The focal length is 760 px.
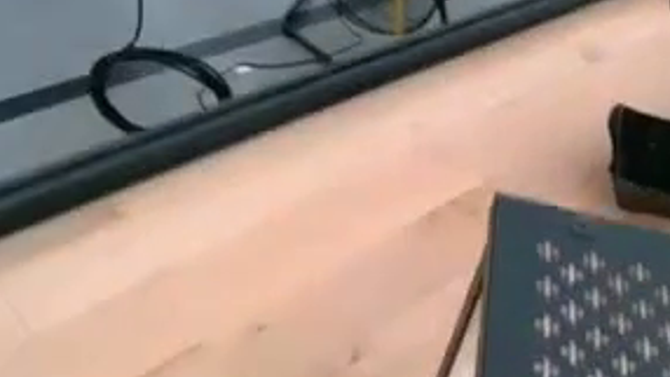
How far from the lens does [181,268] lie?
0.427 metres

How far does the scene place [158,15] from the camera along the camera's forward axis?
224.6 cm

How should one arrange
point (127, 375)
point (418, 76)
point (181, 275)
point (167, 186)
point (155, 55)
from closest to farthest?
point (127, 375) → point (181, 275) → point (167, 186) → point (418, 76) → point (155, 55)

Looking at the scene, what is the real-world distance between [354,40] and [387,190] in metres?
1.831

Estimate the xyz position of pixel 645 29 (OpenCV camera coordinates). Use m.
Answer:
(0.291, -0.150, 0.696)

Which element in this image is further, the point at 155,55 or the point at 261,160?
the point at 155,55

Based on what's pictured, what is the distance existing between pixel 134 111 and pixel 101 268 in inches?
56.15

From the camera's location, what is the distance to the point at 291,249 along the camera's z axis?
446 millimetres

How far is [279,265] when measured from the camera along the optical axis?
43.6cm

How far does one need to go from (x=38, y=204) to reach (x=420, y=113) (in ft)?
0.847

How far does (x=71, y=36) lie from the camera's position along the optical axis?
2.119 m

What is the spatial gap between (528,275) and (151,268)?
0.805ft

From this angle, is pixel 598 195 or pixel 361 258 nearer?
pixel 361 258

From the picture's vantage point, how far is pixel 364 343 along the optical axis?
401 millimetres

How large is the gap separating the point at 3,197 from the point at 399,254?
21.5 centimetres

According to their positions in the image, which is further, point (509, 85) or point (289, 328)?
point (509, 85)

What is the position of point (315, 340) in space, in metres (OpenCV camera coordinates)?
(-0.010, 0.081, 0.400)

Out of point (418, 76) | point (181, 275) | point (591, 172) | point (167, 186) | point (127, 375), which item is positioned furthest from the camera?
point (418, 76)

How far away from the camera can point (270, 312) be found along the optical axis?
41.0 centimetres

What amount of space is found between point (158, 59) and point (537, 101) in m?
1.169

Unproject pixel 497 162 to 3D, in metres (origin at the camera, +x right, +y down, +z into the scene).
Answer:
(0.114, -0.018, 0.526)

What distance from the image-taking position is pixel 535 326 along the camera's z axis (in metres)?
0.223

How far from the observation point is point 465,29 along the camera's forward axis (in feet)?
2.061
